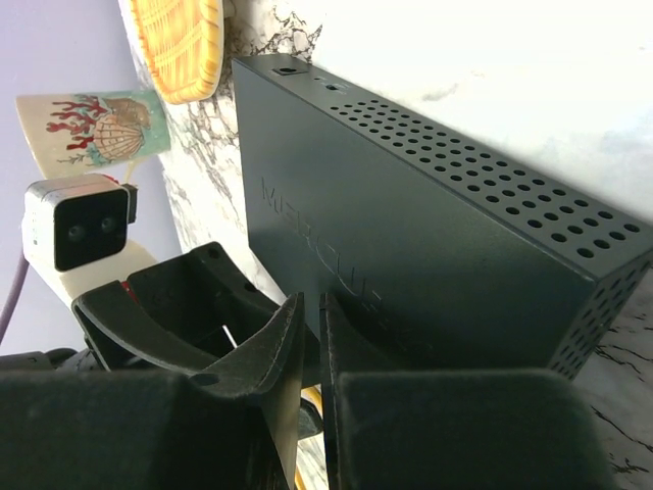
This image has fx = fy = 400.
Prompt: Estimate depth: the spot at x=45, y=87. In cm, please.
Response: 53.6 centimeters

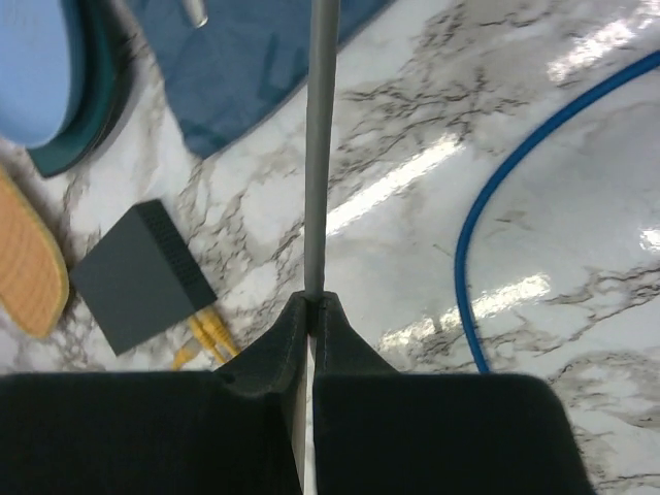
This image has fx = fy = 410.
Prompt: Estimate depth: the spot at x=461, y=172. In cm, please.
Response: 21.3 centimeters

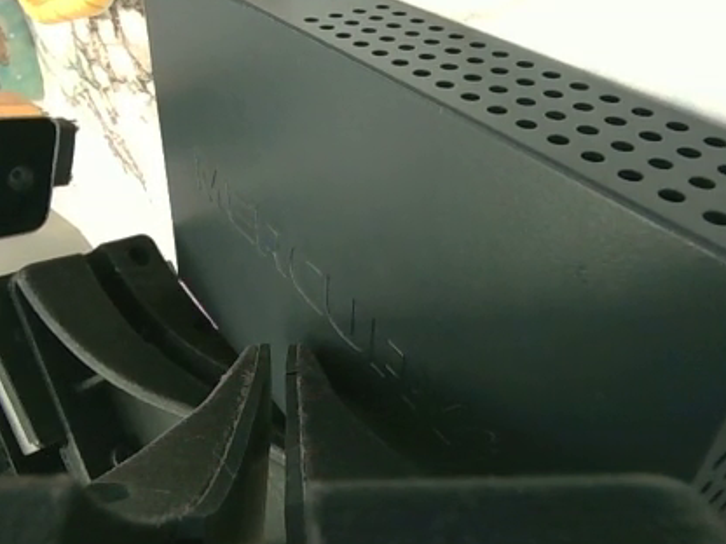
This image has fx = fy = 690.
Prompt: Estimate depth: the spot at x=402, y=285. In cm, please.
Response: 10.8 centimeters

